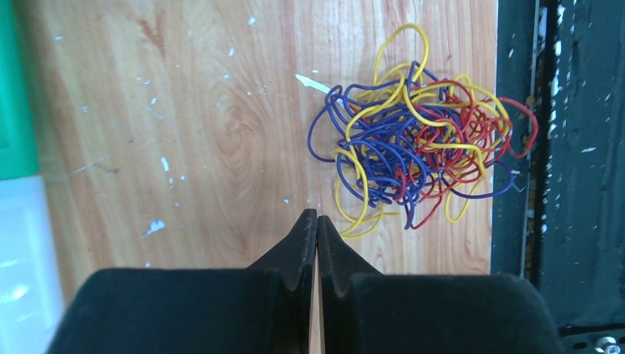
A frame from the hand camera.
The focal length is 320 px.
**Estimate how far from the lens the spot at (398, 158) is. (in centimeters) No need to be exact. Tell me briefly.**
Maybe 16 centimetres.

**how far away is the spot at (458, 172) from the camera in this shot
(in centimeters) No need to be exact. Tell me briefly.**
The depth is 17 centimetres.

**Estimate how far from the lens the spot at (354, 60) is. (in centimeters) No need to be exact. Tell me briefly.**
I'd say 19 centimetres.

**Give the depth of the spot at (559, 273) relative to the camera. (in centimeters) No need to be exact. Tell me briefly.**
The camera is 23 centimetres from the spot at (559, 273).

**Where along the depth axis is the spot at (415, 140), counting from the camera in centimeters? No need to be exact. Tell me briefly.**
I'd estimate 16 centimetres.

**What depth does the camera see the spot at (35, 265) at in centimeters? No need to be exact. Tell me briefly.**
17 centimetres, roughly.

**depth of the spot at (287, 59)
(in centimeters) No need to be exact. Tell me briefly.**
Estimated at 19 centimetres.

